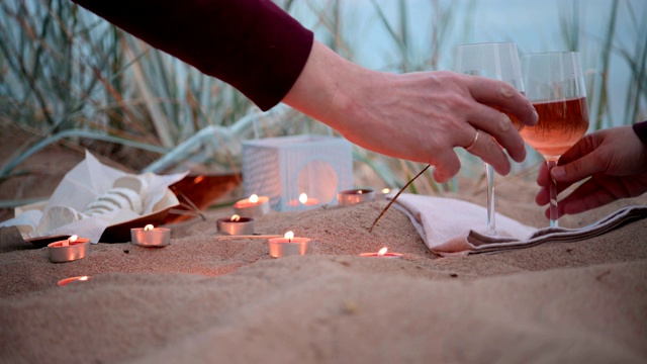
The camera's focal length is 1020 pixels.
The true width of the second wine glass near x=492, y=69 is 67 millimeters.
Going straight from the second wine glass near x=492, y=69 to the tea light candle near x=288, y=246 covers 266 millimeters.
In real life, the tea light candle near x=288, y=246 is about 39 millimeters long.
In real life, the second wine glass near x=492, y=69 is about 190 millimeters long.
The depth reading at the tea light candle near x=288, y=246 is 1003 millimeters.
